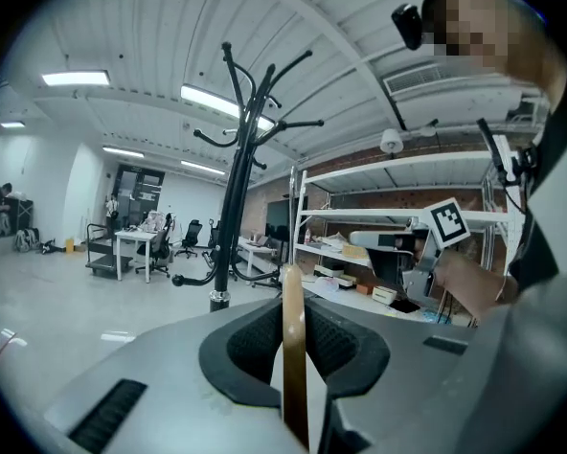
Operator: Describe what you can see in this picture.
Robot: Your gripper holds a tan stick in a bright workshop or office space with a black coat rack, white shelving, desks and office chairs, while a person on the right holds a device with a black-and-white square marker.
Operator: How long would a straight line from the spot at x=378, y=227 to the spot at x=189, y=309 be? Answer in metres. Digits only.
Robot: 2.64
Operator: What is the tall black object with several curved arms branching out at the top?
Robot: It is a coat rack.
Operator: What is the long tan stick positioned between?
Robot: The tan stick is between the two black jaws of your gripper.
Operator: need distance the coat rack at x=234, y=188 to the spot at x=243, y=234
Answer in metres. Digits only.
Robot: 4.73
